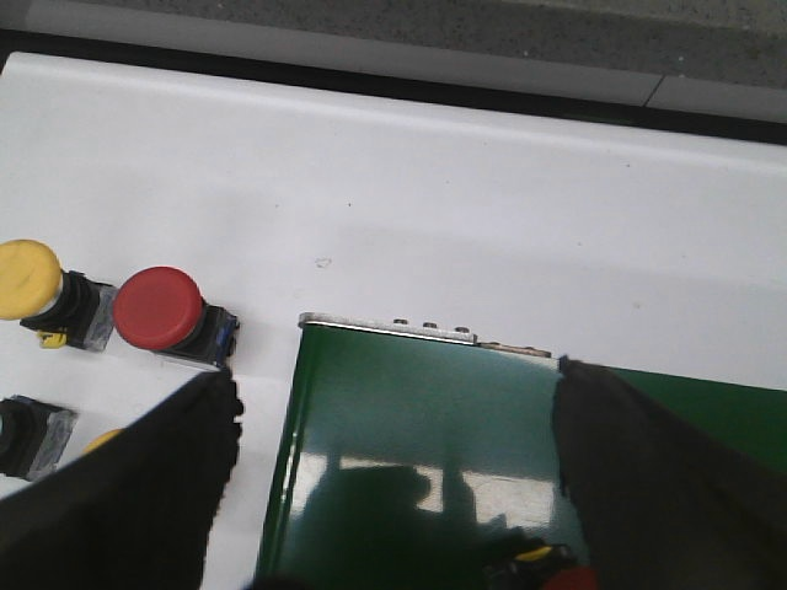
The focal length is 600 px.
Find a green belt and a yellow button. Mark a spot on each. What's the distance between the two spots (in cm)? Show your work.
Green belt: pixel (418, 419), depth: about 25.8 cm
Yellow button: pixel (27, 277), depth: about 26.9 cm
Gap in the image plane: about 18.2 cm
Depth gap = 26.9 - 25.8 = 1.1 cm
Distance = sqrt(gap in the image plane^2 + depth gap^2) = sqrt(18.2^2 + 1.1^2) = 18.2 cm
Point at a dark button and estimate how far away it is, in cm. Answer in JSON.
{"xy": [19, 430], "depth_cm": 27.9}
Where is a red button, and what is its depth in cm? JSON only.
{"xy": [158, 309], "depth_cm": 26.4}
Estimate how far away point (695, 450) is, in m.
0.079
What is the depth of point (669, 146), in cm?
37.9
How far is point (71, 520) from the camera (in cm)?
6.3
